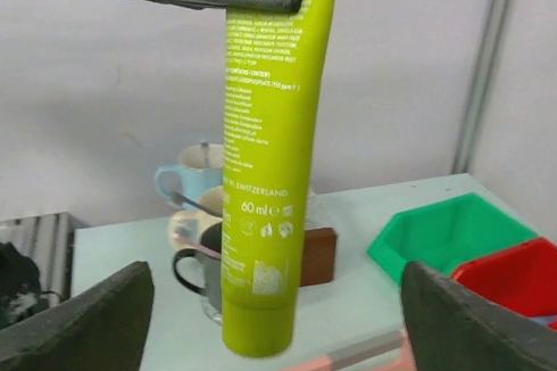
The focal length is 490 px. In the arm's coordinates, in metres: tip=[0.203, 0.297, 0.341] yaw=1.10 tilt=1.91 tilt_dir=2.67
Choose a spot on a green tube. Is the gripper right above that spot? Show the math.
Green tube: at (274, 42)
Spot straight below the gripper: below the image
Gap right in the image: about 0.001 m
Gap up in the image: about 0.035 m
Image right, in the arm's axes = (cos(yaw), sin(yaw)) = (cos(1.10), sin(1.10)) = (0.454, 0.891)
Image up, in the arm's axes = (-sin(yaw), cos(yaw)) = (-0.891, 0.454)
Move = gap right * image right + gap up * image up = 0.001 * (0.454, 0.891) + 0.035 * (-0.891, 0.454) = (-0.031, 0.017) m
Target = tip + move = (0.203, 0.297) + (-0.031, 0.017) = (0.172, 0.314) m
Length of the move = sqrt((-0.031)^2 + 0.017^2) = 0.035 m
Lined up (within 0.02 m)? 0.035 >= 0.02, so no
